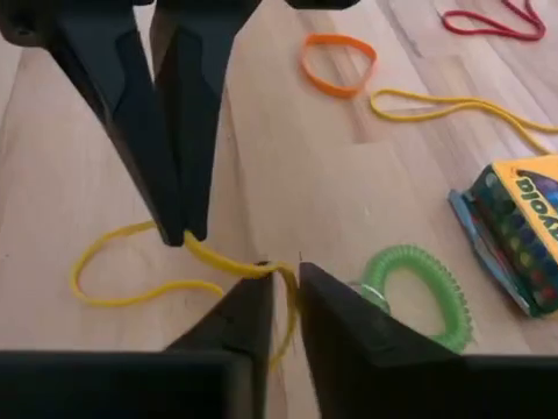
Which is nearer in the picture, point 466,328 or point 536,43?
point 466,328

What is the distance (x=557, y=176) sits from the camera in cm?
19.1

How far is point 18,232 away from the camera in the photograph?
0.583 ft

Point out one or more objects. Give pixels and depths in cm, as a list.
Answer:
- crayon box [553, 233]: 17.3 cm
- green coil [413, 290]: 17.8 cm

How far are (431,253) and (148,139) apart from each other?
0.154m

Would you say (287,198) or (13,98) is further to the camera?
(13,98)

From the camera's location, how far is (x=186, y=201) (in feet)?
0.310

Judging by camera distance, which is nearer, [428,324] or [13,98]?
[428,324]

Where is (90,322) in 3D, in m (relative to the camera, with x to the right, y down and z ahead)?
(-0.082, 0.049, 0.158)

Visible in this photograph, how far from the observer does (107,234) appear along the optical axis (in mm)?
181

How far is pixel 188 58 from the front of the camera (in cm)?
9.0

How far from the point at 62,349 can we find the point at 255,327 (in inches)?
5.20

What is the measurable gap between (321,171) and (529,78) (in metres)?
0.181

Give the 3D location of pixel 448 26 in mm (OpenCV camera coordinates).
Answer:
(133, -145, 304)

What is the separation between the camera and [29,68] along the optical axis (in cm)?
24.3

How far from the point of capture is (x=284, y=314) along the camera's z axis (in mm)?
168

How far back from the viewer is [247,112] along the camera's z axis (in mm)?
236

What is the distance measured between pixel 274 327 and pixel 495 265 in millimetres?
110
